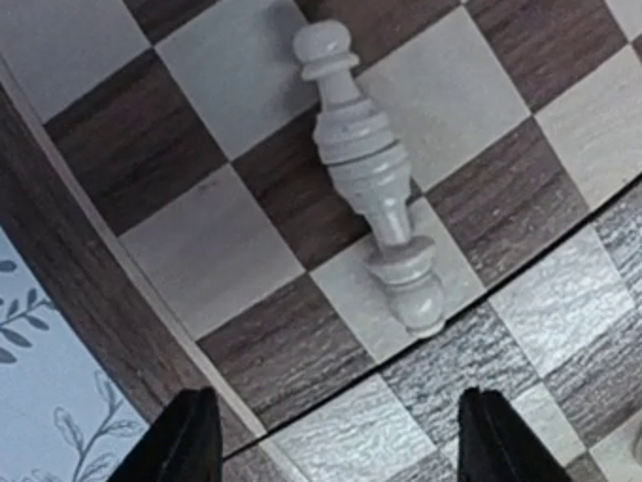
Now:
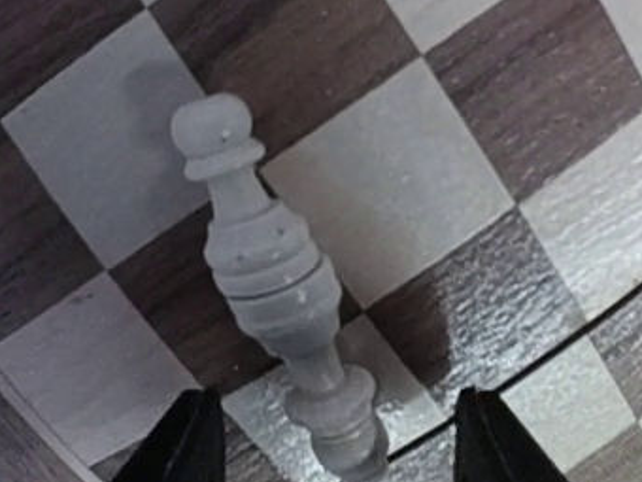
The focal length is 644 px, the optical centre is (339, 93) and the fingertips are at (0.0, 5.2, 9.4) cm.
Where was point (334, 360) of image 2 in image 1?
[405, 220]
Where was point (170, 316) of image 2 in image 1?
[277, 199]
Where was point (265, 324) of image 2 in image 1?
[356, 183]
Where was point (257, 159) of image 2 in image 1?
[353, 66]
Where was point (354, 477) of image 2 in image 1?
[417, 333]
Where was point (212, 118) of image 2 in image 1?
[324, 34]
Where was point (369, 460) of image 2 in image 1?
[429, 315]
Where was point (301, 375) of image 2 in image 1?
[380, 229]
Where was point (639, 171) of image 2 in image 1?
[621, 94]
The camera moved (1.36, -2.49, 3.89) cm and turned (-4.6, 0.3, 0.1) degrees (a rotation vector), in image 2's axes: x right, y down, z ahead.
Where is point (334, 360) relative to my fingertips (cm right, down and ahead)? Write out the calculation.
Same point in image 1: (405, 220)
Lens distortion: large, but it mostly cancels out here
With the camera's turn undone = (405, 220) rotated by (4.6, -0.3, -0.1) degrees = (401, 167)
Shift in y = 167 − 360 = -193 px
Pixels from centre = 167 − 93 = 74 px
Depth = (focal length × move down − pixels from centre × move ahead) / shift = (644 × (-2.49) − 74 × 3.89) / (-193) = (-1603.56 − 287.86) / (-193) = -1891.42 / (-193) = 9.8 cm
Right of the camera ≈ -0.1 cm
Down from the camera ≈ 4.3 cm
From the fingertips = (right, down, depth) − fingertips = (-0.1, 4.3, 9.8) − (0.0, 5.2, 9.4) = (-0.1, -0.9, 0.4) cm
Is that point where the fingertips would close? maybe
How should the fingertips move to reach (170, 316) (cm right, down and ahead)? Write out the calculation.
Same point in image 1: (277, 199)
Lens distortion: large, but it mostly cancels out here
With the camera's turn undone = (277, 199) rotated by (4.6, -0.3, -0.1) degrees = (274, 147)
Shift in y = 147 − 316 = -169 px
Pixels from centre = 147 − 93 = 54 px
Depth = (focal length × move down − pixels from centre × move ahead) / shift = (644 × (-2.49) − 54 × 3.89) / (-169) = (-1603.56 − 210.06) / (-169) = -1813.62 / (-169) = 10.7 cm
Right of the camera ≈ -3.0 cm
Down from the camera ≈ 3.9 cm
From the fingertips = (right, down, depth) − fingertips = (-3.0, 3.9, 10.7) − (0.0, 5.2, 9.4) = (-3.0, -1.3, 1.3) cm
Is that point where the fingertips would close? no
